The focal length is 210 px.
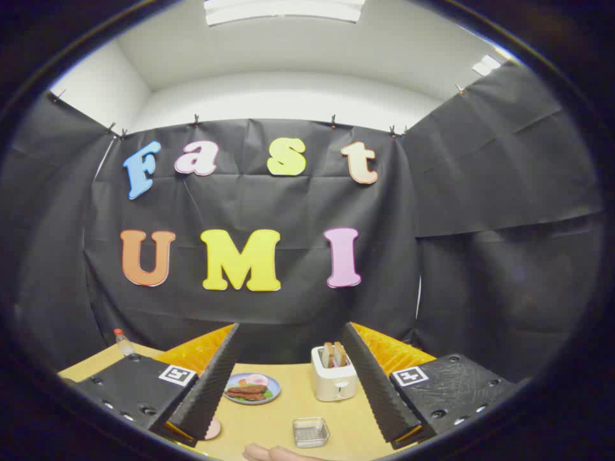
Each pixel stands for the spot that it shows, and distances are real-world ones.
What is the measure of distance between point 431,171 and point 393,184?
22.8cm

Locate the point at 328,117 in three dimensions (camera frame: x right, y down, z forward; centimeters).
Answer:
(13.3, -77.2, 105.0)

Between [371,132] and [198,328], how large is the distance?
4.924 ft

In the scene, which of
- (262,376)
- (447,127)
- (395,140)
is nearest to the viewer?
(262,376)

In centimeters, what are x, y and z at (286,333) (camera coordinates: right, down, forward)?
(-9.0, 52.9, 81.0)

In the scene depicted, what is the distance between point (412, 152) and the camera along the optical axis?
96.0cm

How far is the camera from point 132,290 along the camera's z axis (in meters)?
0.687

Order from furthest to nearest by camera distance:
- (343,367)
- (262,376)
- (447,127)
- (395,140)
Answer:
(395,140) → (447,127) → (262,376) → (343,367)

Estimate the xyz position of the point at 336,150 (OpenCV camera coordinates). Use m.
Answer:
(0.156, -0.488, 1.022)

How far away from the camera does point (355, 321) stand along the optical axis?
2.870 ft

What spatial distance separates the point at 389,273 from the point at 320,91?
4.487 feet

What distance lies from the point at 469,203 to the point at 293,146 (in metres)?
0.880

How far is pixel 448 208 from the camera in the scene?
750 mm

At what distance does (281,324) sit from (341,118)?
1.320 meters

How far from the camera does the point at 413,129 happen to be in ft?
3.025

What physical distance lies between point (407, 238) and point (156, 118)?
1.765 m

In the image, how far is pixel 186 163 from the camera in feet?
2.777

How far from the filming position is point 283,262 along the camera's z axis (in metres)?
0.875

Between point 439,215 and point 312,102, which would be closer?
point 439,215

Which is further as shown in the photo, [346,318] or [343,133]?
[343,133]

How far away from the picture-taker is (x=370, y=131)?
105.9 cm

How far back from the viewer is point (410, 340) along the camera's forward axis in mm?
842

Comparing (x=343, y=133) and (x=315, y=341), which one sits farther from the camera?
(x=343, y=133)
